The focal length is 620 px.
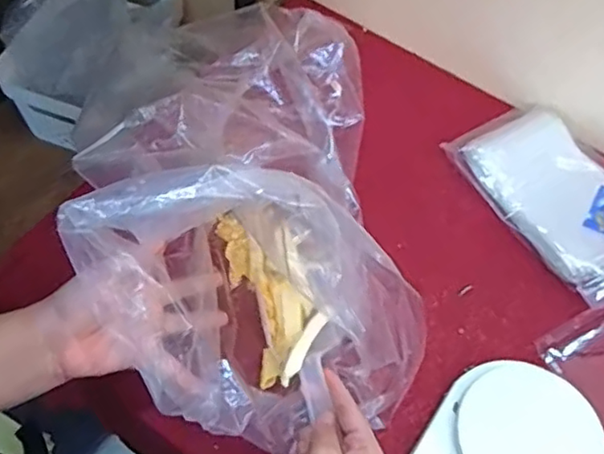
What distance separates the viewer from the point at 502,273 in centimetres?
59.4

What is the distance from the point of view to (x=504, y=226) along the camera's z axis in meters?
0.616

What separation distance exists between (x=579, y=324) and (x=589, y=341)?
0.019m

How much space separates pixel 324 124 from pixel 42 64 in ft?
1.346

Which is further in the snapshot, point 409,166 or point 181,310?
point 409,166

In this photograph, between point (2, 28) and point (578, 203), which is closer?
point (578, 203)

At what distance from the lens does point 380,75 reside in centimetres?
67.7

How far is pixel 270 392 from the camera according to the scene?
50.0 centimetres

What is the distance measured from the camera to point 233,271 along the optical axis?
549 millimetres

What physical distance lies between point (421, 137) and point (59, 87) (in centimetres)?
47.7

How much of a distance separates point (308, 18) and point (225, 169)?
12.95 inches

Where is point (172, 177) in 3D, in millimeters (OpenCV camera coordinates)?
(-79, -30, 369)

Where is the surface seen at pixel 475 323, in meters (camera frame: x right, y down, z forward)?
(0.154, 0.087, 0.564)

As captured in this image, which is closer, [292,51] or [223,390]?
[223,390]

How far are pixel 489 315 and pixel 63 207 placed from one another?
389 mm

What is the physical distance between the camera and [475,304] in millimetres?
575

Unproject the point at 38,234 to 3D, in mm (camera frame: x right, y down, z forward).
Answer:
(-241, 7, 546)

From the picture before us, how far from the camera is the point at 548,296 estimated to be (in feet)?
1.917

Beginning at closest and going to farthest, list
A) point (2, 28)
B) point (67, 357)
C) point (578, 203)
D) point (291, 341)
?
point (67, 357), point (291, 341), point (578, 203), point (2, 28)

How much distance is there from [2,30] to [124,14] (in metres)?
0.159

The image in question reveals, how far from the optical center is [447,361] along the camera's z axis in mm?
543

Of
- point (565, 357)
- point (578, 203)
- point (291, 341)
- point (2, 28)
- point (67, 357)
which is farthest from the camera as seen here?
point (2, 28)

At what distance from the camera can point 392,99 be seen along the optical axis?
2.188 feet
